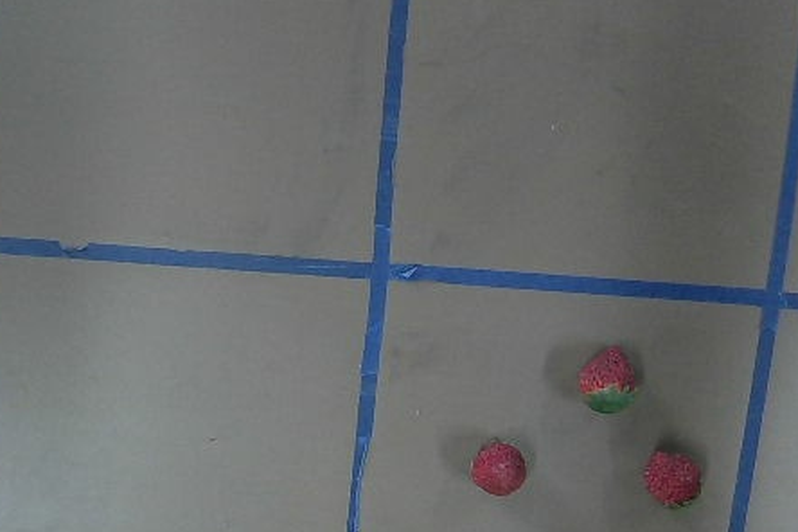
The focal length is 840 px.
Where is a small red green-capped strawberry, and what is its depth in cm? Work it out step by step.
Position in the image: (606, 378)
Edges: (593, 357), (623, 409)
Span in the image = √((623 − 593)² + (409 − 357)²) = 60 px
True span ≈ 3.4 cm
Depth = focal length × true span ÷ span in the image = 840 × 3.4 ÷ 60 = 47.6 cm
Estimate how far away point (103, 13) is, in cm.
47.3
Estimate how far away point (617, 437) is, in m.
0.510
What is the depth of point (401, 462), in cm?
51.1
